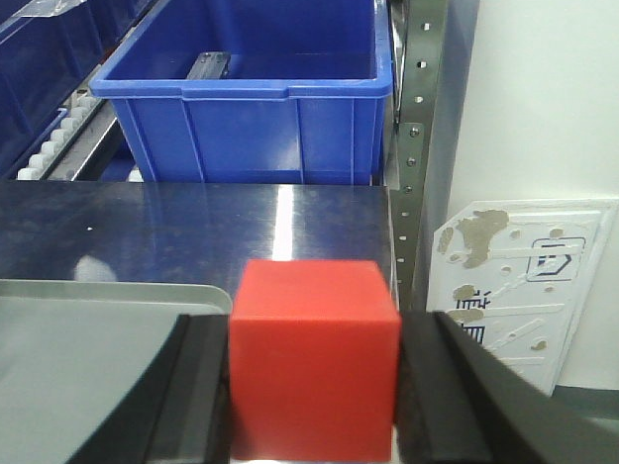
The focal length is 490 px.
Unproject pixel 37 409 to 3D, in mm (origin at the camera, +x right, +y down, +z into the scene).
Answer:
(-204, 133, 376)

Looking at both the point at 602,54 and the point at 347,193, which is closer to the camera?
the point at 347,193

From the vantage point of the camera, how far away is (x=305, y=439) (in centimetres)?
10.5

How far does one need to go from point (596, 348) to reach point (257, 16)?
98.4cm

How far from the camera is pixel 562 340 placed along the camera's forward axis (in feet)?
3.425

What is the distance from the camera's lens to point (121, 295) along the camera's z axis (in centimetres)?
46.3

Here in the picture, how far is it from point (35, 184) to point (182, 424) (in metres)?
0.680

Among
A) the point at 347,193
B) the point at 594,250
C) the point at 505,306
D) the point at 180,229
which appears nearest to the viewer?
the point at 180,229

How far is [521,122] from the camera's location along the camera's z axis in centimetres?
77.9

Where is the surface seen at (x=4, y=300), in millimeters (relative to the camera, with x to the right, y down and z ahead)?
(-289, 65, 473)

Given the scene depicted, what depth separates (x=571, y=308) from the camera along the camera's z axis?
3.262 ft

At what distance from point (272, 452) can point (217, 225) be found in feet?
1.556

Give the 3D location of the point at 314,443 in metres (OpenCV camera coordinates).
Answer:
(0.001, 0.045, 0.106)

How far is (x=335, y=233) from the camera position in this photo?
0.541 meters

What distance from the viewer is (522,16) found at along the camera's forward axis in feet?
2.259

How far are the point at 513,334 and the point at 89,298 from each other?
2.832 feet

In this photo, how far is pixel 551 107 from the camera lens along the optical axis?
76.1 centimetres

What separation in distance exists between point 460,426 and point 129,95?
0.566 m

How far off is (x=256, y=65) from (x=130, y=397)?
0.925 meters

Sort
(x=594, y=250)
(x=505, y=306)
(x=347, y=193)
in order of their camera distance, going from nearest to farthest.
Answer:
1. (x=347, y=193)
2. (x=594, y=250)
3. (x=505, y=306)

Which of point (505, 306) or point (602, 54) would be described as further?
point (505, 306)

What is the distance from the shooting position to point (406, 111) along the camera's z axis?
69.1cm

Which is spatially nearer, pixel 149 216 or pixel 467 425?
pixel 467 425
